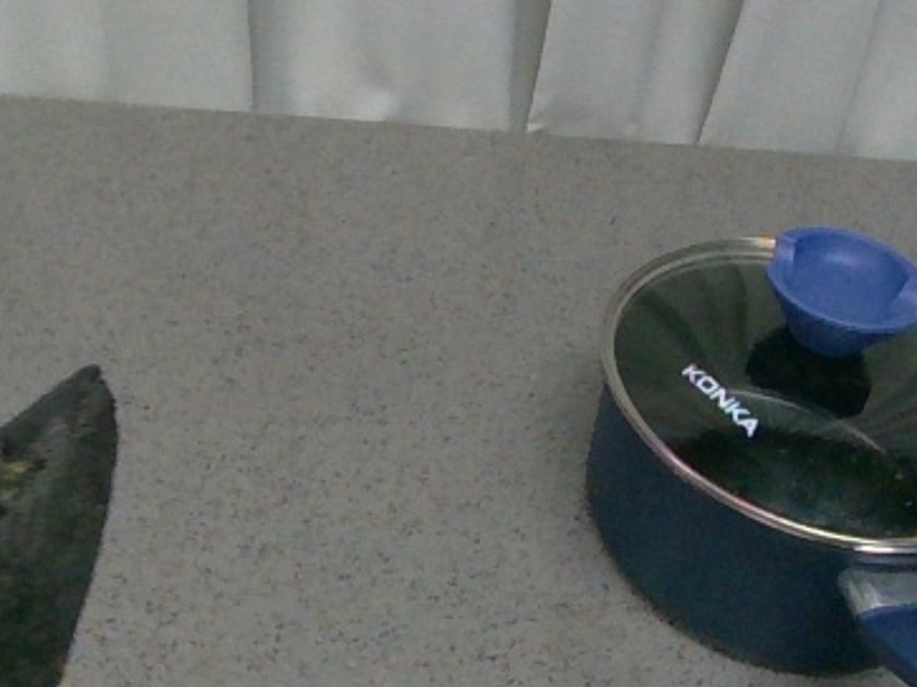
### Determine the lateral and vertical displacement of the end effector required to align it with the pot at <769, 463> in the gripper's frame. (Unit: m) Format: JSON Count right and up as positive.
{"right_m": 0.111, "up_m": -0.186}

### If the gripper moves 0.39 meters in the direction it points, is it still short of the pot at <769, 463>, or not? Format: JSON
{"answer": false}

